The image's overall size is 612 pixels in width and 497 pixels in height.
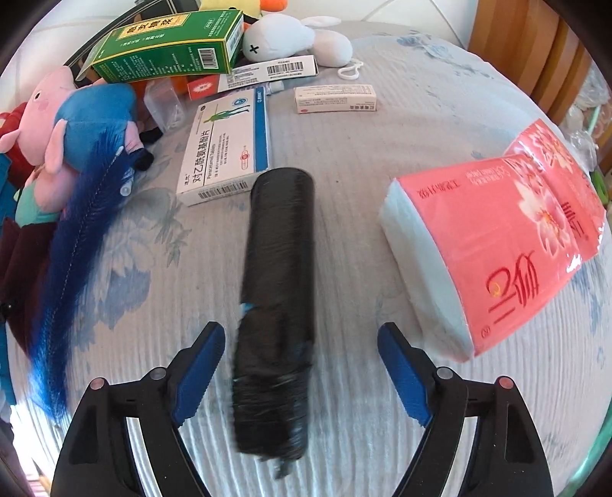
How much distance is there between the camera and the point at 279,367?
89 mm

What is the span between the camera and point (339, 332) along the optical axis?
0.12 meters

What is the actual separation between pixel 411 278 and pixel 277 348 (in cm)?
7.7

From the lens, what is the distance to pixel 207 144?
162mm

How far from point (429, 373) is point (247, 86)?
273 millimetres

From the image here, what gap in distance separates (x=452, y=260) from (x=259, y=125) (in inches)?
6.42

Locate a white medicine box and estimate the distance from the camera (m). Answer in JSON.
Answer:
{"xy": [226, 145], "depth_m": 0.158}

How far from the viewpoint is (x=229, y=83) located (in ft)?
0.61

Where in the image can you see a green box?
(168, 42)

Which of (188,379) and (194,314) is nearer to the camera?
(188,379)

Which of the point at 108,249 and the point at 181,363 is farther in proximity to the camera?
the point at 108,249

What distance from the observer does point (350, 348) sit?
0.398 ft

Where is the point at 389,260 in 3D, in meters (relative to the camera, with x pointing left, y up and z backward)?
(-0.052, 0.000, -0.134)

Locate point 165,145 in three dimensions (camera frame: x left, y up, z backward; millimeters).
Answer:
(144, 122, -198)

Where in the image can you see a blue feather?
(77,249)

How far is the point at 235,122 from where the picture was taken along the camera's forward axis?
16.7 cm

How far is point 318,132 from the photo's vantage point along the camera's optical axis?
174 millimetres

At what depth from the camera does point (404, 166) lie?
15.4 cm

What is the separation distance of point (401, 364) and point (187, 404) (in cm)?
8.4

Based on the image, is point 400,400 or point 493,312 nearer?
point 493,312
